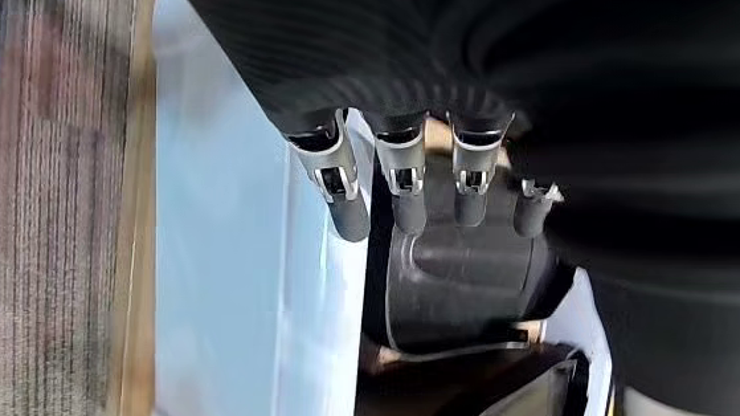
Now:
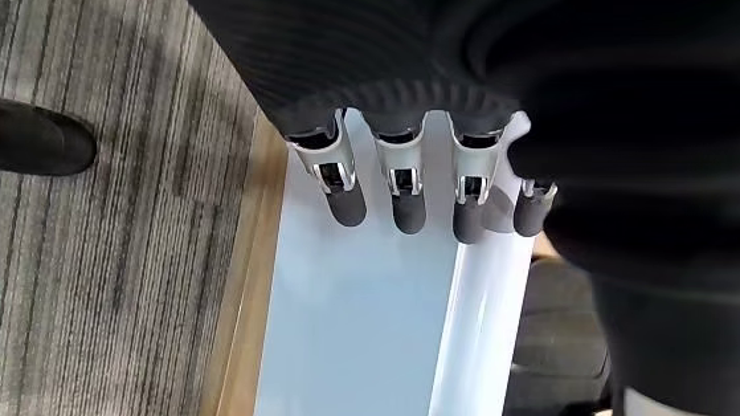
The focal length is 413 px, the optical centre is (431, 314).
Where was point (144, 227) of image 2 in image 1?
[10, 157]
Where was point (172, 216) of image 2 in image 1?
[43, 144]
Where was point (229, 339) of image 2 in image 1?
[129, 279]
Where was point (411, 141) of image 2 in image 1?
on the gripper
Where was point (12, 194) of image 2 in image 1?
out of view
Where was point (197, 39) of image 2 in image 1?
out of view
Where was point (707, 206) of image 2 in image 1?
on the gripper
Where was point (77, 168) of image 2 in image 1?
out of view
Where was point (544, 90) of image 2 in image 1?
on the gripper
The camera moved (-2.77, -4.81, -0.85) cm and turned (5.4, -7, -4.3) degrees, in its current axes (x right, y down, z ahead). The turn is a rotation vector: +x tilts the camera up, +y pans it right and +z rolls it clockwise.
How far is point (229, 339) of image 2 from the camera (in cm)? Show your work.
In image 1: (129, 279)
Lens distortion: small
With the camera's turn undone = (129, 279) rotated by (-5.4, 7, 4.3) degrees = (203, 300)
Disparity in y = 300 − 339 = -39 px
Pixels from centre = 300 − 314 = -14 px
Depth = (focal length × move down − pixels from centre × move ahead) ÷ disparity = (413 × (-4.81) − (-14) × (-0.85)) ÷ (-39) = (-1986.53 − 11.9) ÷ (-39) = -1998.43 ÷ (-39) = 51.2 cm
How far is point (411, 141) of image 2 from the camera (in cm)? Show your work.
In image 1: it moves with the camera, so can't triangulate
Depth ≈ 12.7 cm
